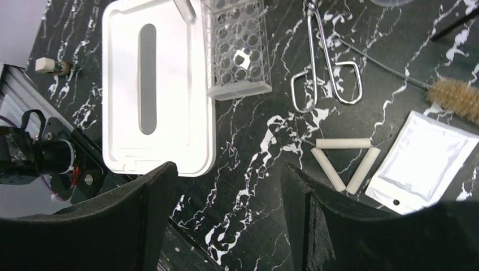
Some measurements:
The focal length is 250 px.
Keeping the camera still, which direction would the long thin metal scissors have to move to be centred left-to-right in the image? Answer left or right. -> left
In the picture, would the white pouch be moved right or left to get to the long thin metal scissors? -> left
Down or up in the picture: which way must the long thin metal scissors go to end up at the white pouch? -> down
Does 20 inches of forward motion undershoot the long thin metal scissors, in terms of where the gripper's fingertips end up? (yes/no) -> no
